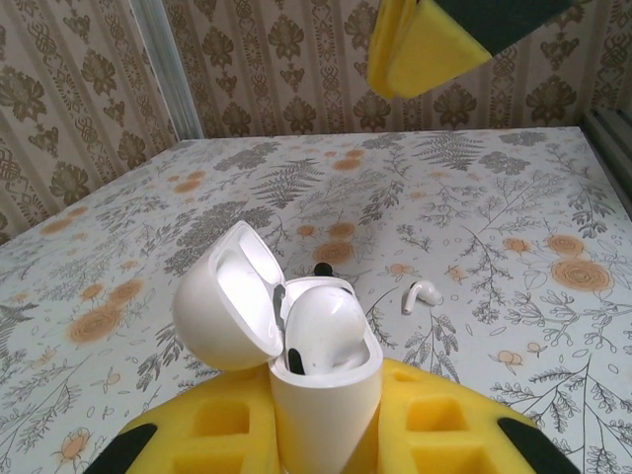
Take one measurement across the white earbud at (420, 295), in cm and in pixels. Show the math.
Actual size ≈ 2.4 cm
Edge pixels: (405, 300), (436, 290)
Apparent size = √((436 − 405)² + (300 − 290)²) = 33 px
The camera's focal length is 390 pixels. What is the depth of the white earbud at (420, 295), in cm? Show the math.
Distance = focal length × actual size ÷ apparent size = 390 × 2.4 ÷ 33 = 28.4 cm
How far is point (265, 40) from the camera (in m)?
0.682
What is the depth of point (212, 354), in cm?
6.5
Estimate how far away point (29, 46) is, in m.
0.535
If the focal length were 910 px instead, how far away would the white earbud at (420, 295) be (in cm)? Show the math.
Distance = focal length × actual size ÷ apparent size = 910 × 2.4 ÷ 33 = 66.2 cm
